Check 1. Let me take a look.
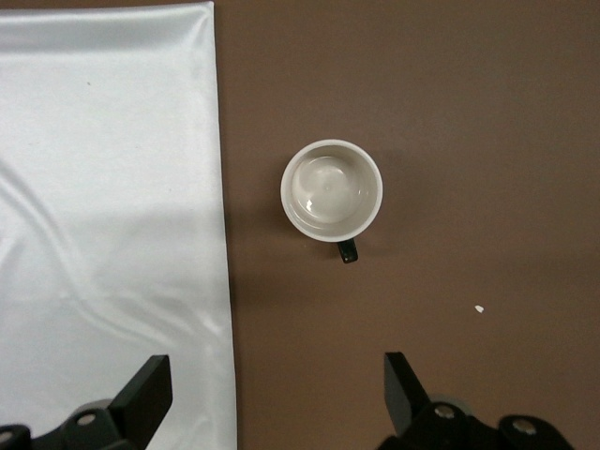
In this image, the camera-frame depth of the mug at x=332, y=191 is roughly 42 cm.
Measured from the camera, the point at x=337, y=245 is 43 cm away.
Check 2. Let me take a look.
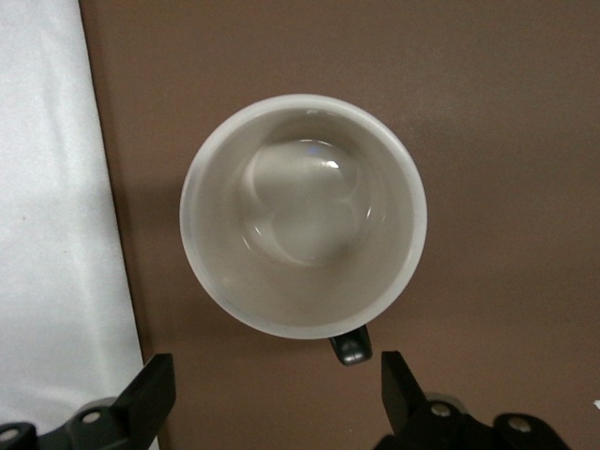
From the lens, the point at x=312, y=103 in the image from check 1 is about 41 cm away.
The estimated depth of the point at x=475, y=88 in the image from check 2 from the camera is 21 cm.
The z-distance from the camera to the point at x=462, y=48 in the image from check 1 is 39 cm.
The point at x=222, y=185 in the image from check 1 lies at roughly 42 cm from the camera.
